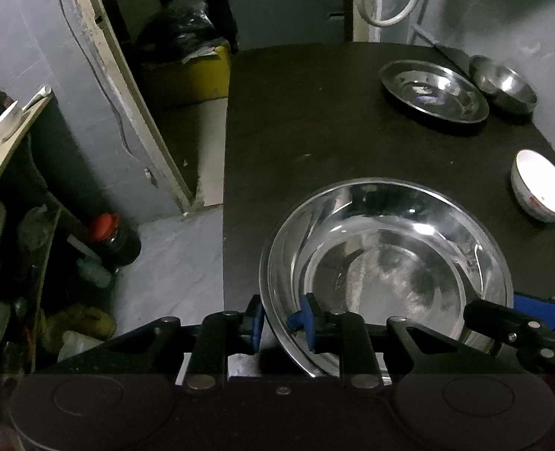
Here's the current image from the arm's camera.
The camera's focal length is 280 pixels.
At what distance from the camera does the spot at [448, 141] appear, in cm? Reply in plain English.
Maybe 26.9cm.
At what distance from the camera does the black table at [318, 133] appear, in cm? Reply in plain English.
Maybe 28.8cm.
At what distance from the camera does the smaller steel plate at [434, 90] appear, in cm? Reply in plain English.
Maybe 32.1cm.
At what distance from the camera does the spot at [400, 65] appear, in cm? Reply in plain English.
Maybe 32.8cm.
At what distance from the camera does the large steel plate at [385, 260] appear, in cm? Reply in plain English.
Maybe 19.0cm.
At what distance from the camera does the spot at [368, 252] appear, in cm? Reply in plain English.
Maybe 19.3cm.
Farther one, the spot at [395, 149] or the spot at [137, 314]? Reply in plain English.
The farther one is the spot at [137, 314].
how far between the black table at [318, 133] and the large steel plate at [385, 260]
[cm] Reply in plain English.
16.2cm or so.
